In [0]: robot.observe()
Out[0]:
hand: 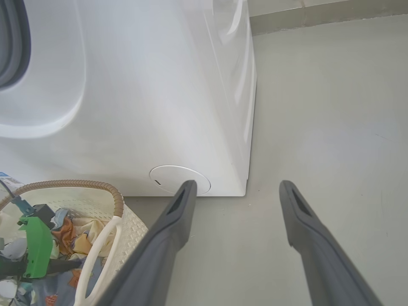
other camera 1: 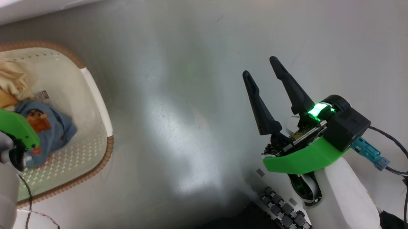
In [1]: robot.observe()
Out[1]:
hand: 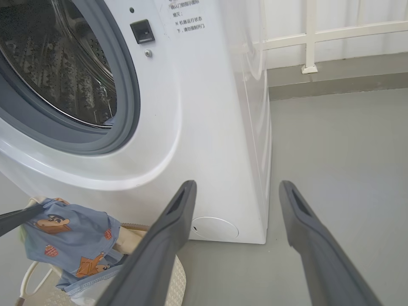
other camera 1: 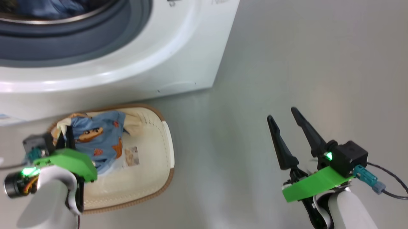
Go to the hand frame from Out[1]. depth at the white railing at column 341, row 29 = 753 mm
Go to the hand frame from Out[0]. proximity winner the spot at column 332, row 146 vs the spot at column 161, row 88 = the spot at column 161, row 88
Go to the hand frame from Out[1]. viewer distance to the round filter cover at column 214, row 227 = 434 mm
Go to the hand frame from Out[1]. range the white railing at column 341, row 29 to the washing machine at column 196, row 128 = 868 mm
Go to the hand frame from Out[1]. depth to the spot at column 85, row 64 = 653 mm
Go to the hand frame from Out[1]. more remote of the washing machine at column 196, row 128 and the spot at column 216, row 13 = the washing machine at column 196, row 128
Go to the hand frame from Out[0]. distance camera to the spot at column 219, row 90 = 223 mm
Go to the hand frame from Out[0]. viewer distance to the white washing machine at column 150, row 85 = 209 mm
